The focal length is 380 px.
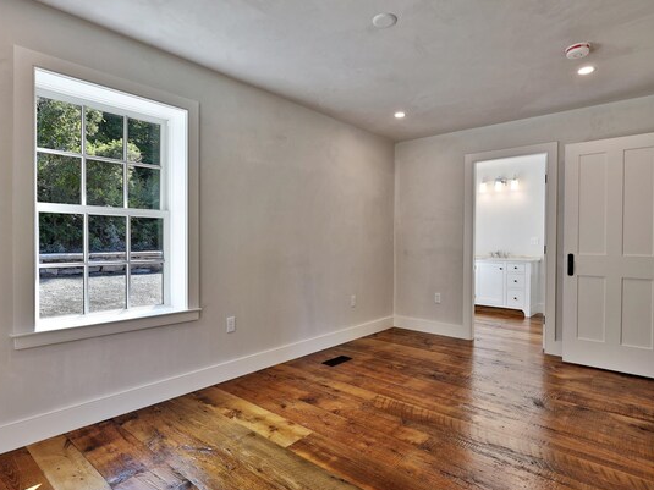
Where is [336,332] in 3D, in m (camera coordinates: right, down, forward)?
(0.11, 0.97, 4.25)

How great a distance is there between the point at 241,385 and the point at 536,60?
332 cm

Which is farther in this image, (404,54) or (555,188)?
(555,188)

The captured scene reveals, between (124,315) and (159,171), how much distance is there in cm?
110

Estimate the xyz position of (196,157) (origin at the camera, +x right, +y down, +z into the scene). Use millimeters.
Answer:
(-995, -672, 2939)

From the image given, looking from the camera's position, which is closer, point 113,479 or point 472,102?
point 113,479

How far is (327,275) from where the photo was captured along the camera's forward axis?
4133 millimetres

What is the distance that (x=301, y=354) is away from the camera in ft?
12.6

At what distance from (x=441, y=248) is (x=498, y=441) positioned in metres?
2.75

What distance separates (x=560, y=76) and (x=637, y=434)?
2580 mm

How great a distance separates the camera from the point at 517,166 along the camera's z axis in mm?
6382

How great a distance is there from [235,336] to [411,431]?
162cm

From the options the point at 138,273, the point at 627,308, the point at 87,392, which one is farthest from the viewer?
the point at 627,308

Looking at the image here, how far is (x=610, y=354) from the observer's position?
344 centimetres

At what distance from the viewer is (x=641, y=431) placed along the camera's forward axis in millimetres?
2321

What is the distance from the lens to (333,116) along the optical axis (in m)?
4.13

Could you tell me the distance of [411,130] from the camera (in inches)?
179

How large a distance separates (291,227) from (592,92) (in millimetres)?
2951

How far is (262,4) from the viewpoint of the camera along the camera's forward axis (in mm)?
2143

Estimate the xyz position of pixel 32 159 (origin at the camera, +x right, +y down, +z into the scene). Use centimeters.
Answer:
(-166, -48, 219)

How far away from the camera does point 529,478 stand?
1.88m

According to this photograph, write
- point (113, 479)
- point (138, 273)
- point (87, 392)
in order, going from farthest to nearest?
point (138, 273), point (87, 392), point (113, 479)

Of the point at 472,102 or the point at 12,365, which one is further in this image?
the point at 472,102
